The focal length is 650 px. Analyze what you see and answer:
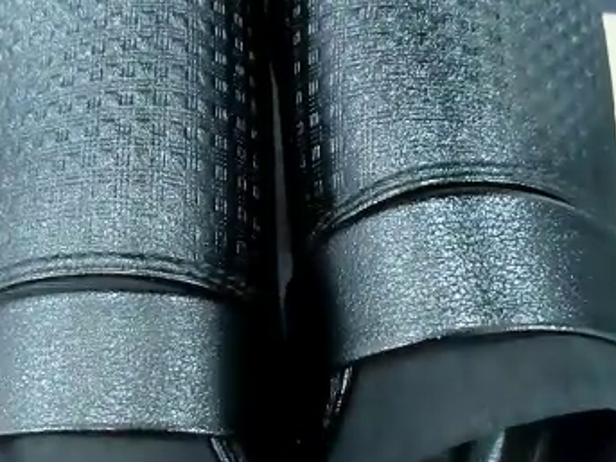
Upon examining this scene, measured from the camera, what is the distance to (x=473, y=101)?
0.111 metres

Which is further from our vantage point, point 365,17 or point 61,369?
point 365,17

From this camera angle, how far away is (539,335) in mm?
99

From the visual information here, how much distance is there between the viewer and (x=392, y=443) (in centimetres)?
9.7

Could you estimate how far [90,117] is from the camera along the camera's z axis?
110mm

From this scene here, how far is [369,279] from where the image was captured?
0.351 feet

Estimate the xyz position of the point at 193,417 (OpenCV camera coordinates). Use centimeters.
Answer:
(-1.8, 2.9, 9.8)

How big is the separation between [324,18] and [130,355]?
0.235 ft

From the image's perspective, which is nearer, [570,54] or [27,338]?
[27,338]

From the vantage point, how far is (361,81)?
0.116 m

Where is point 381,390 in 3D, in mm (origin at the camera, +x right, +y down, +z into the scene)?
(12, 25, 100)

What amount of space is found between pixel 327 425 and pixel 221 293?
29mm

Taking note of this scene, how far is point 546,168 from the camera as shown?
111 millimetres

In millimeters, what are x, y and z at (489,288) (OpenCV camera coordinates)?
(29, 9, 100)

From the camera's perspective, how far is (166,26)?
116 mm

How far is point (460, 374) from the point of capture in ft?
0.318

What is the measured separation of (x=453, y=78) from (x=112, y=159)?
0.061 m

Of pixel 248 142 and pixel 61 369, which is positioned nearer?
pixel 61 369

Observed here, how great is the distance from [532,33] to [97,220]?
87 millimetres

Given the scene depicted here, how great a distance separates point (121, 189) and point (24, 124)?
24mm

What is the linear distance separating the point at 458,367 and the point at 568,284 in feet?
0.079
